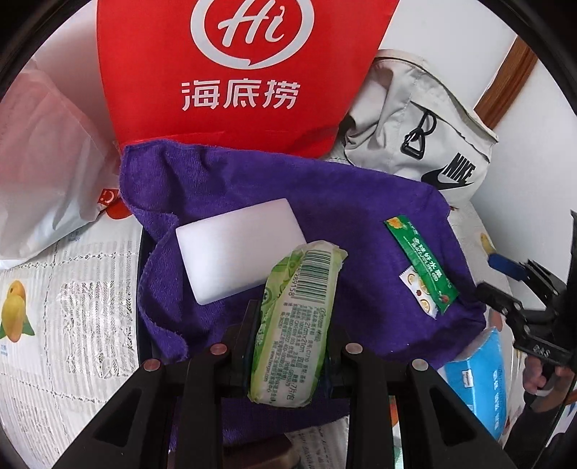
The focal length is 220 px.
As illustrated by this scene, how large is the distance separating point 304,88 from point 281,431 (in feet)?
0.86

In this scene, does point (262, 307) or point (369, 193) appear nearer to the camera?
point (262, 307)

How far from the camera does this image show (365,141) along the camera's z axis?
0.791 ft

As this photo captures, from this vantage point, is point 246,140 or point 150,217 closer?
point 150,217

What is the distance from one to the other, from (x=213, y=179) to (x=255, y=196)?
4.2 centimetres

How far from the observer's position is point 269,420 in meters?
0.12

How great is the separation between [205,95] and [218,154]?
55 mm

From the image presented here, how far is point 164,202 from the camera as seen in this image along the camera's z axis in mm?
148

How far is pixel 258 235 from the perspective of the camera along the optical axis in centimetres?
14.0

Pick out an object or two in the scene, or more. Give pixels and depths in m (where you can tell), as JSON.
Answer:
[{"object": "blue tissue pack", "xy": [479, 382]}, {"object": "green sachet", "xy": [420, 263], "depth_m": 0.215}, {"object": "light green tissue pack", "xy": [299, 324], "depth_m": 0.083}, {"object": "white plastic bag", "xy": [39, 162]}, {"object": "white sponge block", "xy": [239, 248], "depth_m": 0.134}, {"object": "red Hi bag", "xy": [249, 69], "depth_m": 0.122}]

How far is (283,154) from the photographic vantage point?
192mm

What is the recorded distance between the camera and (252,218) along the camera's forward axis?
0.469 ft

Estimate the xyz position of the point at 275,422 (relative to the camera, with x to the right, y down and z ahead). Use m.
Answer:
(-0.006, 0.115, 0.115)

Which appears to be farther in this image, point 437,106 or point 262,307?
point 437,106

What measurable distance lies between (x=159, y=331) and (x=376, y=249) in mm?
202

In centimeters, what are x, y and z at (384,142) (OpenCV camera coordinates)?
(11.8, -12.8, 22.0)

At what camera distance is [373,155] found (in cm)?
23.9

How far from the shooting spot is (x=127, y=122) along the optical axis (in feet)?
0.41
